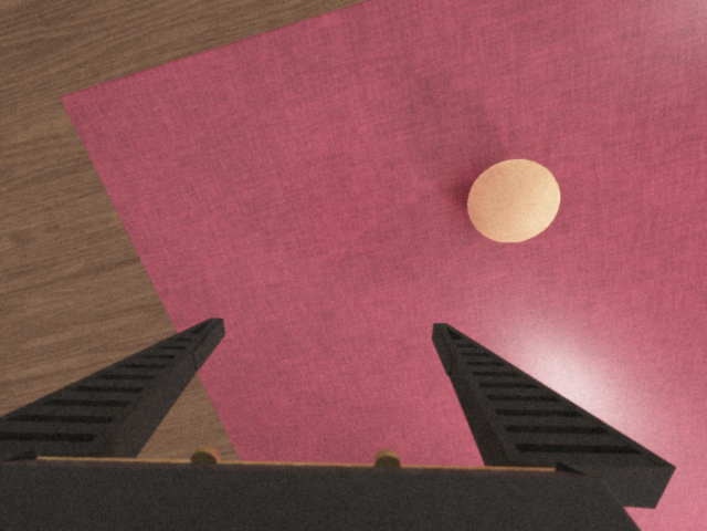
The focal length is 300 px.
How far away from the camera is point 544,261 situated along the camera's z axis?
0.835ft

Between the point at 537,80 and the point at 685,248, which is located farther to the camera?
the point at 685,248

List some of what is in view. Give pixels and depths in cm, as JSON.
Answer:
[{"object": "ball", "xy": [514, 200], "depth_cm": 18.6}]

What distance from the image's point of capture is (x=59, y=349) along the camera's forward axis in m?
1.21

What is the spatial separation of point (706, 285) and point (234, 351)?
1.389 ft

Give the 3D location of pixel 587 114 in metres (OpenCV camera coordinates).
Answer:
(0.171, -0.111, 0.220)

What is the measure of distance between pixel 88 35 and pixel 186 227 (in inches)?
43.87

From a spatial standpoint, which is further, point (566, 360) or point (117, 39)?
point (117, 39)

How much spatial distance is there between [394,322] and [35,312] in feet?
5.07

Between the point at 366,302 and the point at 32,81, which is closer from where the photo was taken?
the point at 366,302

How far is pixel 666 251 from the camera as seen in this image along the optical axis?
25.3 cm

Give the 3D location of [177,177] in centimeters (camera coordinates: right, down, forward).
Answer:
(-13.6, -6.8, 23.2)

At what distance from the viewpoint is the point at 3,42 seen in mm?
889

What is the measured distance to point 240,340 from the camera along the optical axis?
275 mm

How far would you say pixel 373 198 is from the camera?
0.779ft

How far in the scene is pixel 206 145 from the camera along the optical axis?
0.737 feet

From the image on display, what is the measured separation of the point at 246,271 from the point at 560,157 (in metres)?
0.27

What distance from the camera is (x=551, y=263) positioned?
0.26 metres
